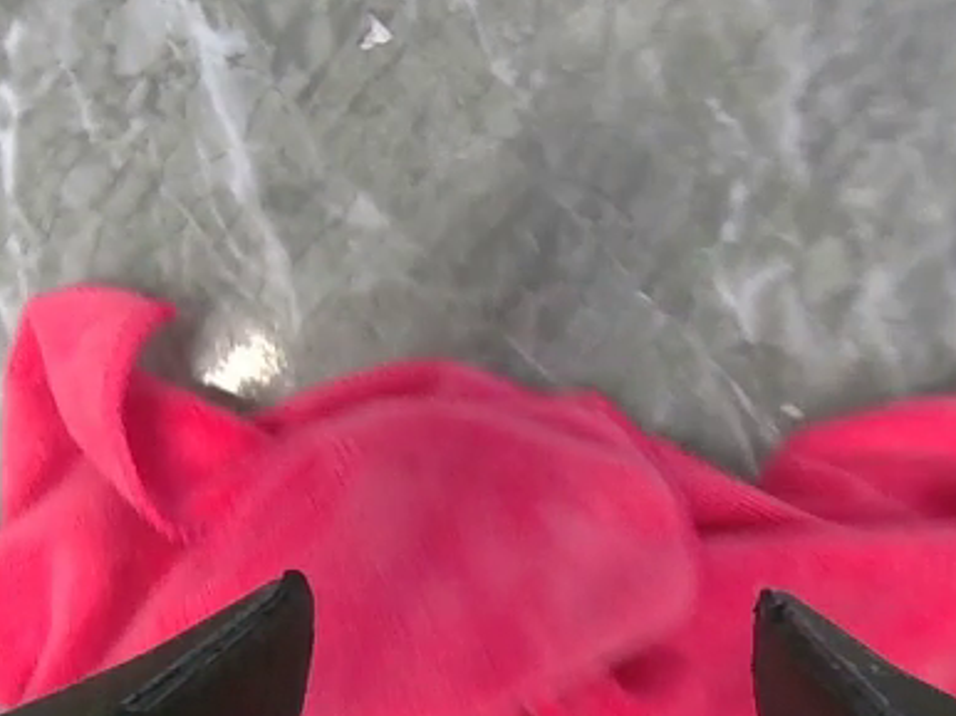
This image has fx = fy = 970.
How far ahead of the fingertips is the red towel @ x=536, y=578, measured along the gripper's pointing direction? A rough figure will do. approx. 5 centimetres
